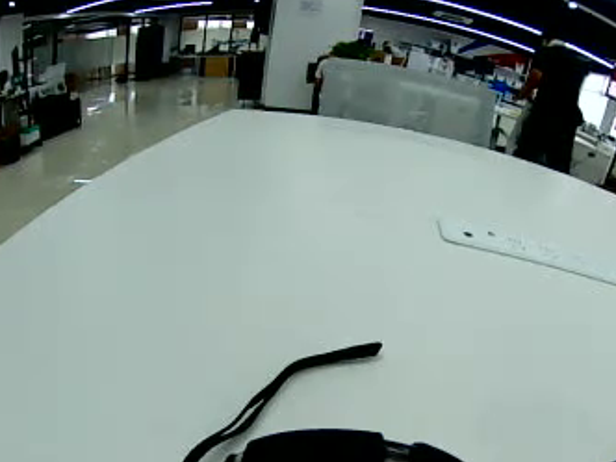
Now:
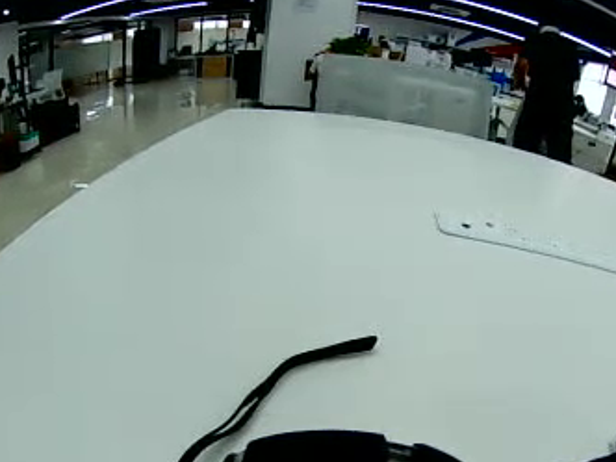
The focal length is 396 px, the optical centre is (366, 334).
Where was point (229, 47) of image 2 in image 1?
[232, 47]
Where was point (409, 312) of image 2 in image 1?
[411, 318]
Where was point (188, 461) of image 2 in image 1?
[193, 461]
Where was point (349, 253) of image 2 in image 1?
[352, 258]
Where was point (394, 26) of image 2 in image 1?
[397, 32]
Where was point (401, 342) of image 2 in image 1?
[404, 348]
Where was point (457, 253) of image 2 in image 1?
[459, 261]
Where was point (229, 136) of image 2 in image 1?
[231, 137]
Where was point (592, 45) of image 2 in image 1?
[595, 56]
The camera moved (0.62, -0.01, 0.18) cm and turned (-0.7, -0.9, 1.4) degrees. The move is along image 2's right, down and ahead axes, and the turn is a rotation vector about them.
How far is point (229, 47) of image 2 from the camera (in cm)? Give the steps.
Match in image 1: (232, 47)
Lens distortion: too large to triangulate
Depth ≈ 471.8 cm
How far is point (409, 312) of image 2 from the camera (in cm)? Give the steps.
Match in image 1: (411, 318)
Lens distortion: small
With the camera's turn undone = (411, 318) rotated by (0.7, 0.9, -1.4) degrees = (417, 312)
Shift in x = 417 - 409 = 8 px, too small to triangulate
Depth ≈ 28.4 cm
